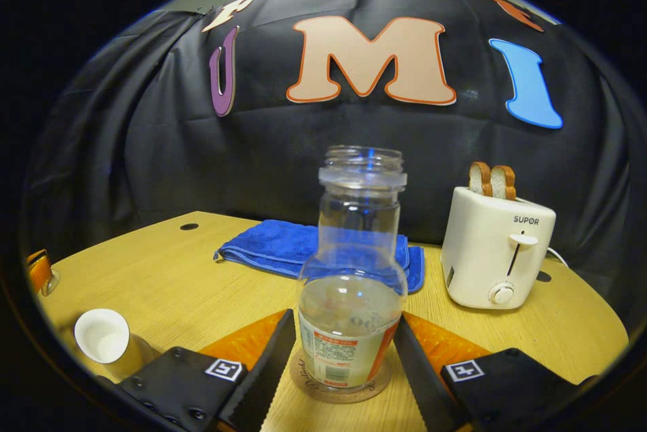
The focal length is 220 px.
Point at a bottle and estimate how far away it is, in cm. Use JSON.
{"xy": [352, 275], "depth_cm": 9.7}
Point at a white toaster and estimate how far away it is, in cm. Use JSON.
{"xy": [498, 231], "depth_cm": 20.5}
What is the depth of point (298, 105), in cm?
42.7
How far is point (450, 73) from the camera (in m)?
0.32
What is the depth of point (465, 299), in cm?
24.0
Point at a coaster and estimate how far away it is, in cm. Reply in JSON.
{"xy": [304, 380], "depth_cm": 13.3}
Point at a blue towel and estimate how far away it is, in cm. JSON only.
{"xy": [276, 245], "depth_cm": 38.8}
